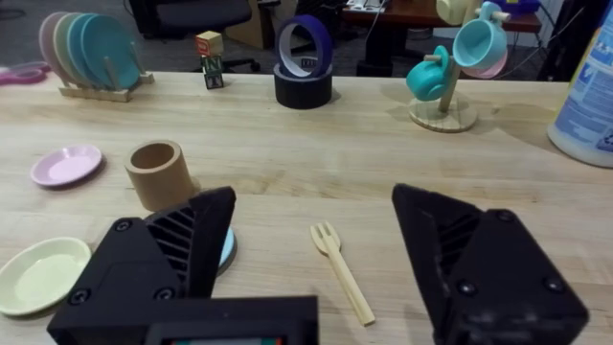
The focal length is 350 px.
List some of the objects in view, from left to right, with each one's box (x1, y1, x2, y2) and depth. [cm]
- pink scissors: [0, 61, 51, 85]; 64.6 cm
- yellow plate: [0, 238, 91, 316]; 32.4 cm
- pink plate: [31, 145, 102, 187]; 44.6 cm
- pink plate: [38, 12, 73, 80]; 53.3 cm
- wooden mug stand: [58, 42, 154, 103]; 56.9 cm
- light blue plate: [67, 13, 102, 87]; 52.6 cm
- light blue plate: [80, 14, 140, 89]; 54.3 cm
- brown cylindrical cup: [125, 140, 199, 212]; 35.4 cm
- wooden letter block: [195, 31, 223, 57]; 55.4 cm
- wooden letter block: [201, 56, 223, 74]; 58.0 cm
- wooden letter block: [204, 74, 224, 89]; 60.0 cm
- light blue plate: [219, 227, 235, 266]; 33.4 cm
- roll of tape: [274, 58, 332, 109]; 53.5 cm
- roll of tape: [275, 14, 332, 79]; 50.0 cm
- wooden fork: [310, 222, 375, 326]; 35.2 cm
- teal cup: [406, 46, 450, 102]; 46.3 cm
- wooden mug stand: [409, 0, 511, 133]; 52.0 cm
- teal cup: [453, 2, 508, 69]; 42.9 cm
- blue plastic bottle: [548, 3, 613, 168]; 42.4 cm

